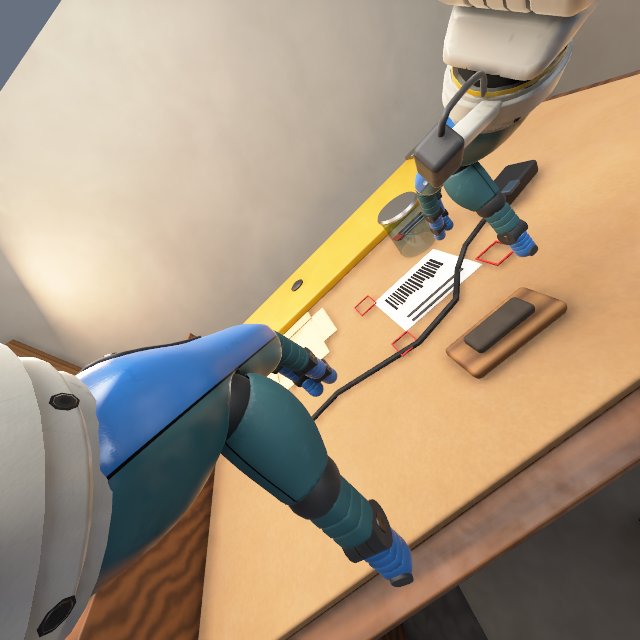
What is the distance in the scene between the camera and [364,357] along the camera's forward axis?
1.815 feet

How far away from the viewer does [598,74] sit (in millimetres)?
1198

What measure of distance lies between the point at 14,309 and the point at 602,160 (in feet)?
7.043

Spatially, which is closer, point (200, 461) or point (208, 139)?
point (200, 461)

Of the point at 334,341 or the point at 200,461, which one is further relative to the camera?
the point at 334,341

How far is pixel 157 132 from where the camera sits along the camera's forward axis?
103.2 cm

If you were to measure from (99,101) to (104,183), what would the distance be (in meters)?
0.291

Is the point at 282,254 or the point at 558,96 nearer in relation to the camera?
the point at 558,96

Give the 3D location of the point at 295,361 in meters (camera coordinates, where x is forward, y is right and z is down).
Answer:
(0.156, -0.016, 0.027)

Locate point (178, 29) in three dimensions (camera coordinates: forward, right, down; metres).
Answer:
(0.920, -0.534, -1.097)

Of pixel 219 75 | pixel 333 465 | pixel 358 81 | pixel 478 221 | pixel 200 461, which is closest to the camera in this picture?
pixel 200 461

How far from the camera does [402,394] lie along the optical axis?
1.439 ft

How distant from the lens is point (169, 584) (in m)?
0.443

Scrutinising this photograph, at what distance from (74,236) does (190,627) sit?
1459mm

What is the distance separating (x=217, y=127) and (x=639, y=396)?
1.477 metres

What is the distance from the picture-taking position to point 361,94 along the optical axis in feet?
3.814

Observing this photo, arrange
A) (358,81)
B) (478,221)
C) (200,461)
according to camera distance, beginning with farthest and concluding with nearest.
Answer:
(358,81) → (478,221) → (200,461)

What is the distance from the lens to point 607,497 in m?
0.677

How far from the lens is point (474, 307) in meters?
0.447

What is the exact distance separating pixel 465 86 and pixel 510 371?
0.363m

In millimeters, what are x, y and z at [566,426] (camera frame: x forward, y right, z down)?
(281, 285, 123)

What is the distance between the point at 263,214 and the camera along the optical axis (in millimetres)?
1284

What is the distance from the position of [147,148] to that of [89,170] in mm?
256
